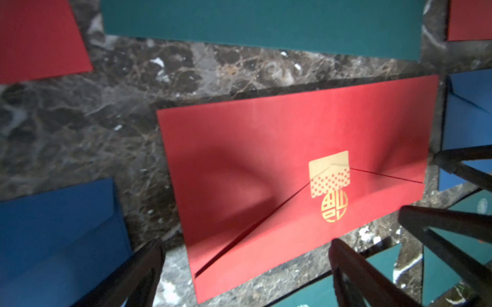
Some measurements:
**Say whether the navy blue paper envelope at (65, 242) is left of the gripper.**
yes

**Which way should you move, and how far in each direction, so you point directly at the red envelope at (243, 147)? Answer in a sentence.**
Along its own axes, the gripper should go toward the red envelope at (243, 147) by 1mm to the right and 43mm up.

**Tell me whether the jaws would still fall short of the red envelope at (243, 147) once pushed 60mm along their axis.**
no

